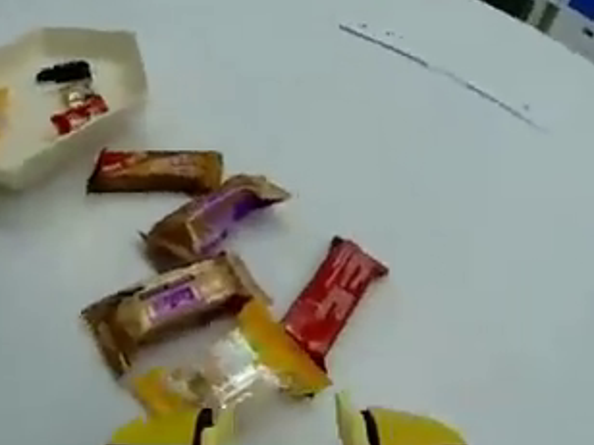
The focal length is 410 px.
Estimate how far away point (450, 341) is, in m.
0.210
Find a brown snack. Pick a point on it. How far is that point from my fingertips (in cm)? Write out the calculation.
Where the fingertips would meet: at (323, 397), depth ≈ 12.8 cm
Brown snack: at (209, 289), depth ≈ 18.6 cm
Forward = object depth - fingertip depth = 18.6 - 12.8 = 5.8 cm
Right of the fingertips ≈ -4.9 cm
Down from the fingertips ≈ -2.8 cm
Total distance = sqrt(forward^2 + right^2 + down^2) = sqrt(5.8^2 + (-4.9)^2 + (-2.8)^2) = 8.1 cm
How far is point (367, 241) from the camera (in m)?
0.247
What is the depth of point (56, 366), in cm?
16.6
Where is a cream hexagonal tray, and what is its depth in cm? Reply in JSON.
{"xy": [118, 68], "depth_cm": 32.1}
